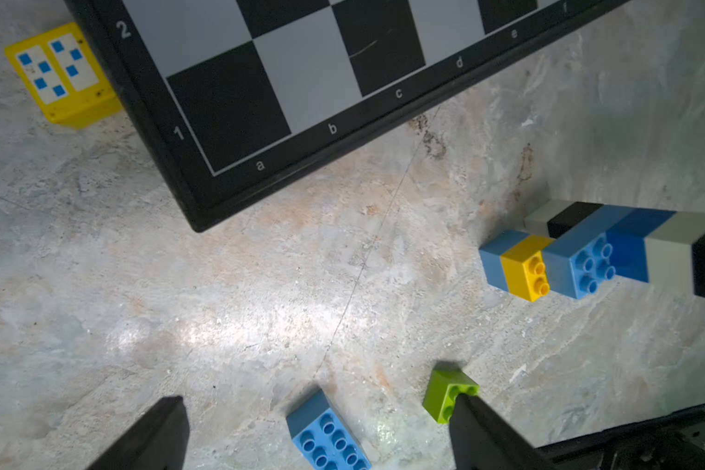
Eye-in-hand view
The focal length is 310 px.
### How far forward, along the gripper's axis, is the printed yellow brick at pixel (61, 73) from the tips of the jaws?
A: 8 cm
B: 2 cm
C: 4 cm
A

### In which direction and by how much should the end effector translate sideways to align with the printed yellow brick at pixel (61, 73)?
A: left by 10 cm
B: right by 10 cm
A

